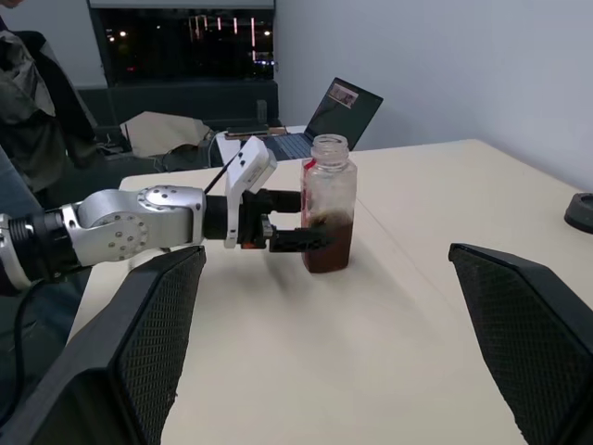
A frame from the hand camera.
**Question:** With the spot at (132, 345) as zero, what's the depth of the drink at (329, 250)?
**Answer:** 374 mm

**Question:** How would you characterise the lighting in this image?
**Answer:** Soft, fairly even indoor lighting.

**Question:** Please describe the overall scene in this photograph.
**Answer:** A white and black robotic arm reaches over a pale table and holds a transparent bottle containing a dark brown substance. An open laptop stands behind the bottle, and a person is partly visible at the left near a dark window. Two dark, textured gripper fingers frame the lower part of the view.

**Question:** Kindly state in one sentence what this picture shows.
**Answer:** The picture shows a robotic arm with a black gripper at a clear, partly filled bottle on a light-coloured table, viewed between two dark gripper fingers.

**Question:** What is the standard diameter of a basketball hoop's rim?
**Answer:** The standard inner diameter of a basketball rim is 18 inches, or approximately 46 centimetres.

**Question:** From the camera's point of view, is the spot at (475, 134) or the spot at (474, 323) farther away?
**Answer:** the spot at (475, 134)

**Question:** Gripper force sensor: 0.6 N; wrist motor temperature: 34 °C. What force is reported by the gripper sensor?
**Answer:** The gripper sensor reports a force of 0.6 N.

